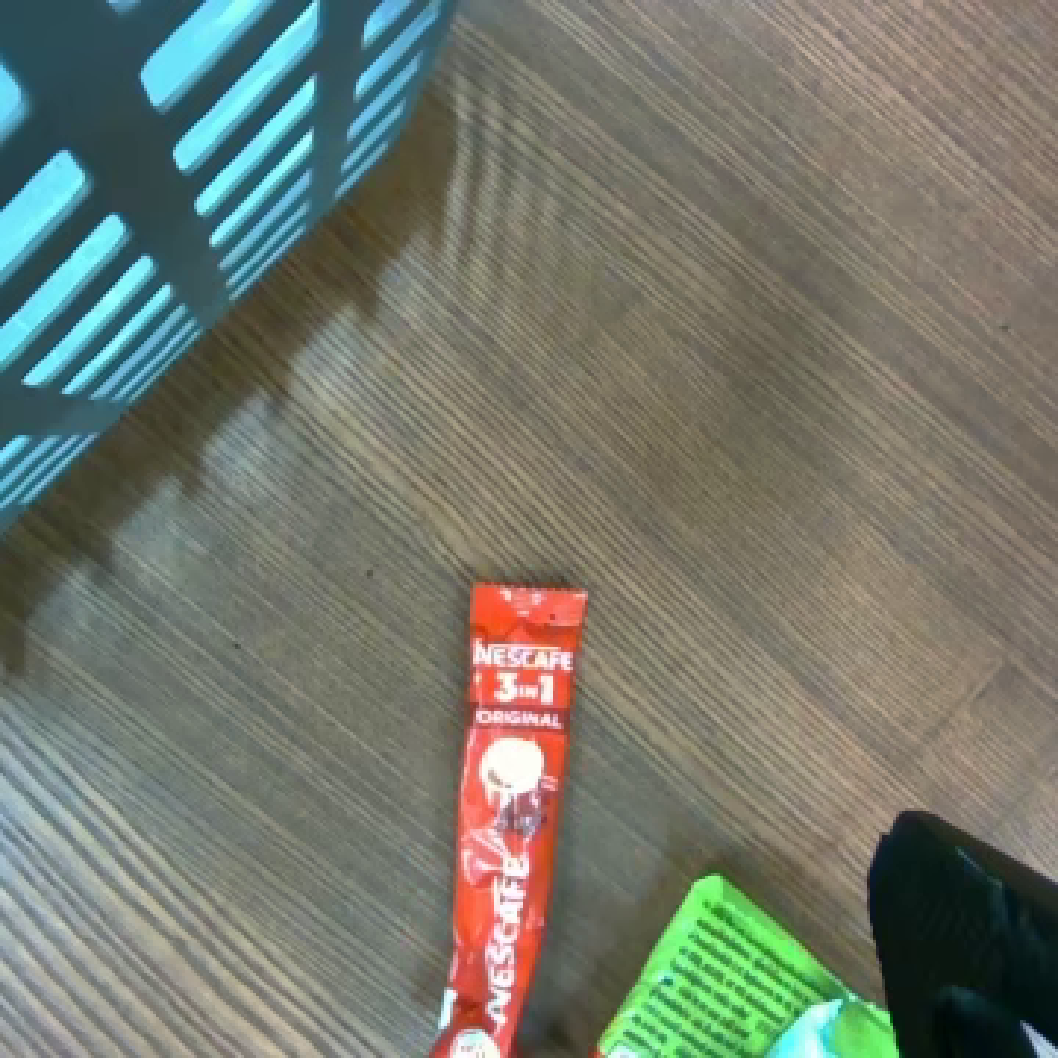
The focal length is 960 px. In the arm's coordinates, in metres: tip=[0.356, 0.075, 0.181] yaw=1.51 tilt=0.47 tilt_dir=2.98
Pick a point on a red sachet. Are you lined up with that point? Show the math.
Red sachet: pixel (527, 618)
Where the gripper would land: (368, 647)
Gap right in the image ≈ 0.046 m
Gap up in the image ≈ 0.010 m
Image right, in the arm's axes = (cos(yaw), sin(yaw)) = (cos(1.51), sin(1.51)) = (0.061, 0.998)
Image up, in the arm's axes = (-sin(yaw), cos(yaw)) = (-0.998, 0.061)
Move = gap right × image right + gap up × image up = 0.046 × (0.061, 0.998) + 0.010 × (-0.998, 0.061) = (-0.007, 0.047) m
New position = tip + move = (0.356, 0.075) + (-0.007, 0.047) = (0.349, 0.122) m
Distance to move = √((-0.007)² + 0.047²) = 0.048 m
Lined up (within 0.02 m)? 0.048 ≥ 0.02, so no
